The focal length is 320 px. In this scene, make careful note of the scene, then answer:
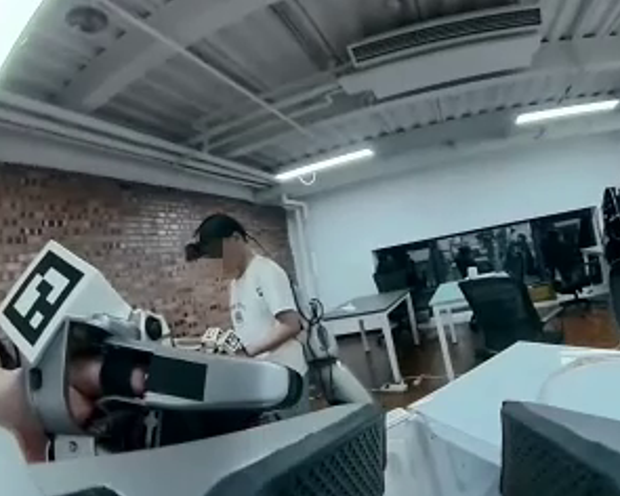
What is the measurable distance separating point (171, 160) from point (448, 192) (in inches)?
128.10

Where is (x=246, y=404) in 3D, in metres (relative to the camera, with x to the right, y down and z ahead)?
(-0.039, 0.085, 0.176)

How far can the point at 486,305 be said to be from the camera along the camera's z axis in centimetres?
178.4

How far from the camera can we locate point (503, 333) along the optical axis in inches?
67.04

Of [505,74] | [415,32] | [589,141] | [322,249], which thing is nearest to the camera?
[415,32]

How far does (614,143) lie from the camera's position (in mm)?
2722

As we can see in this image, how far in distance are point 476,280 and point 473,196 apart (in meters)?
2.400

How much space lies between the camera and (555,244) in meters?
3.154

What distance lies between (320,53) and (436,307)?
7.795ft

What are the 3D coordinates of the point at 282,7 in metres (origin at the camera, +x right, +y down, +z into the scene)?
(-0.310, -1.628, 2.010)

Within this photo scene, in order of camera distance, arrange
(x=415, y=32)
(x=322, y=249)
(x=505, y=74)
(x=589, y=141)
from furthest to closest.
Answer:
(x=322, y=249) → (x=589, y=141) → (x=505, y=74) → (x=415, y=32)

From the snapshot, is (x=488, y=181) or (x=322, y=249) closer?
(x=488, y=181)

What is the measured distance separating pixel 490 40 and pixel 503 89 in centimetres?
120.6

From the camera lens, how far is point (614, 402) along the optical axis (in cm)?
20.7

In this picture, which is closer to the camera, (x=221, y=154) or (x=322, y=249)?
(x=221, y=154)

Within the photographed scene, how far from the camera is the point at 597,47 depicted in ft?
6.055

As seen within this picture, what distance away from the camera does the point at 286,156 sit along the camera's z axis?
4.419 metres

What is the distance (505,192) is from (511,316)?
257.9 cm

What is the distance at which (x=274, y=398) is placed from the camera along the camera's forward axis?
17.9 centimetres

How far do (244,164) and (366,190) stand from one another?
65.65 inches

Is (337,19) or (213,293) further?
(213,293)

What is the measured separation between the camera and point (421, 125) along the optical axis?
3.789m

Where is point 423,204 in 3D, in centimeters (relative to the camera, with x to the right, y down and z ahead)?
(149.4, -59.9, 411.1)
